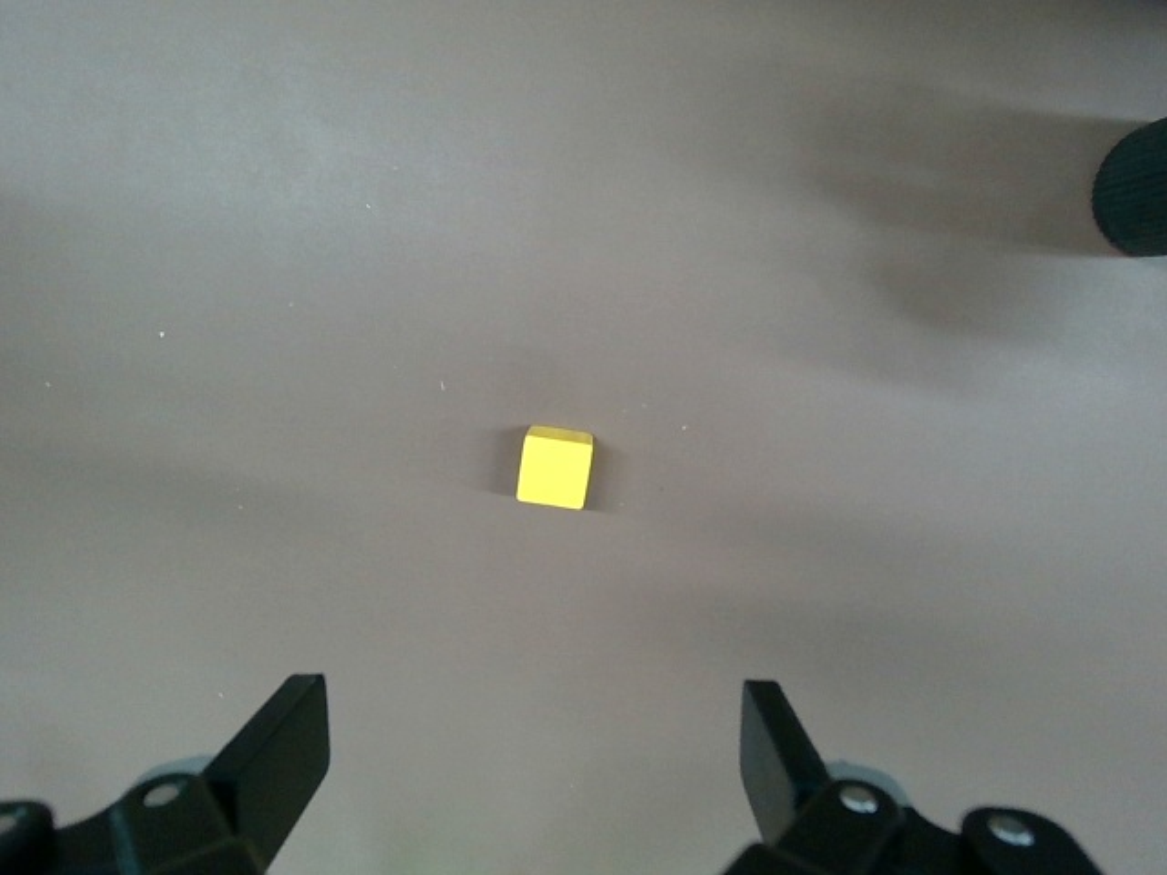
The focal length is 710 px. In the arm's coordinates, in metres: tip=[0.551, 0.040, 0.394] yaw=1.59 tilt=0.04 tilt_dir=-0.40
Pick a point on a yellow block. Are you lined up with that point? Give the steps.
Yellow block: pixel (557, 454)
Where the gripper would land: (576, 449)
Error right in the picture ≈ -0.014 m
Error up in the picture ≈ -0.005 m
Picture right, in the arm's axes = (cos(yaw), sin(yaw)) = (cos(1.59), sin(1.59)) = (-0.019, 1.000)
Picture up, in the arm's axes = (-sin(yaw), cos(yaw)) = (-1.000, -0.019)
Move = error right × picture right + error up × picture up = -0.014 × (-0.019, 1.000) + (-0.005) × (-1.000, -0.019) = (0.005, -0.014) m
New position = tip + move = (0.551, 0.040) + (0.005, -0.014) = (0.556, 0.026) m
Distance to move = √(0.005² + (-0.014)²) = 0.015 m
Lined up (within 0.02 m)? 0.015 < 0.02, so yes
